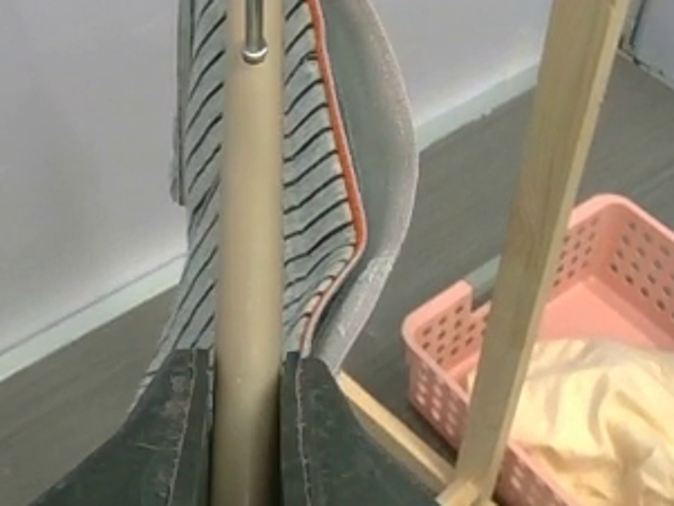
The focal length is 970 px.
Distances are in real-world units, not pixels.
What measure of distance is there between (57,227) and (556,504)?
387mm

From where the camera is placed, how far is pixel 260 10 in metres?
0.167

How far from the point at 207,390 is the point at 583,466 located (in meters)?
0.517

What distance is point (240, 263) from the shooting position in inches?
5.69

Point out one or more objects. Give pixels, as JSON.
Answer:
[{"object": "hanger", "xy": [260, 148]}]

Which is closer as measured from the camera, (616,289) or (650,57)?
(616,289)

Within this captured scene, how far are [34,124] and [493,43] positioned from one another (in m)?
0.453

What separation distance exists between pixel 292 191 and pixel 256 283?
1.55 inches

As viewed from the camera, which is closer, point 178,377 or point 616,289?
point 178,377

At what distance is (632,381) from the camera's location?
2.018 ft

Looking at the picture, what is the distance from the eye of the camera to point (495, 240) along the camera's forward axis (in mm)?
807

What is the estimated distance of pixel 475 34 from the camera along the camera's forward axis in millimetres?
875

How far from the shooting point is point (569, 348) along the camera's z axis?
0.674m

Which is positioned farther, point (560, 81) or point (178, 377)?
point (560, 81)

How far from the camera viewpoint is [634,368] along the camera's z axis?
0.622 metres

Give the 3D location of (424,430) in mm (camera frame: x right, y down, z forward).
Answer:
(59, 125, 684)

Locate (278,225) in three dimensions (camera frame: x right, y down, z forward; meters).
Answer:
(-0.009, -0.004, 0.151)

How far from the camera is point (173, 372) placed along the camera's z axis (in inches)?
5.09
